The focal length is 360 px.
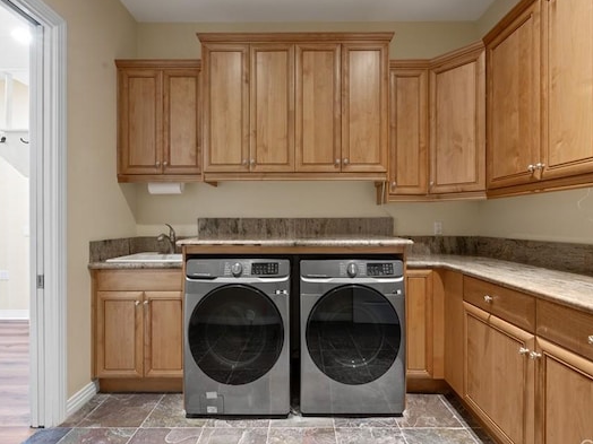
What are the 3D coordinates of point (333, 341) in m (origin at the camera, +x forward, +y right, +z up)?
(2.21, 0.22, -0.72)

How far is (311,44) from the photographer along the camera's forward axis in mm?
2567

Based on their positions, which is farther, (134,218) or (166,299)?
(134,218)

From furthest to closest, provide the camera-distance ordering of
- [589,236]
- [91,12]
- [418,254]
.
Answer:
[418,254]
[91,12]
[589,236]

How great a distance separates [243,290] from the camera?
2189mm

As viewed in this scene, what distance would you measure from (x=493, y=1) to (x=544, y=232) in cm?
185

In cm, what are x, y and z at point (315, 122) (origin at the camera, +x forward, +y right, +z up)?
(261, 13, 72)

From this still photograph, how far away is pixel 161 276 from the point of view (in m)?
2.45

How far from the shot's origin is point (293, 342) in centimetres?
256

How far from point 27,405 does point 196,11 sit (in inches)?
121

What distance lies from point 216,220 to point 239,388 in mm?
1395

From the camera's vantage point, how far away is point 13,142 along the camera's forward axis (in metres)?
3.73

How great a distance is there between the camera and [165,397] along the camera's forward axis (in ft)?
8.14

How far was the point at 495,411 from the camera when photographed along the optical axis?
1.82 m

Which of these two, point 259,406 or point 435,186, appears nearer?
point 259,406

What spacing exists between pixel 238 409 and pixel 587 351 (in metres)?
1.79

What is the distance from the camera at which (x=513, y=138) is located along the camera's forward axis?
2111 mm

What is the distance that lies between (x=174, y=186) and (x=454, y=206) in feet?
7.67

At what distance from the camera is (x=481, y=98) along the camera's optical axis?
8.06 feet

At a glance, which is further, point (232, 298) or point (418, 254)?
point (418, 254)

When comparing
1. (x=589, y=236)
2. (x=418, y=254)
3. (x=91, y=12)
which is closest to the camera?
(x=589, y=236)

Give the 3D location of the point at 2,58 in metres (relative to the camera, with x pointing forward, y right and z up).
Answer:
(3.66, -2.96, 1.66)

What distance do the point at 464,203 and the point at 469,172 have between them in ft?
2.06
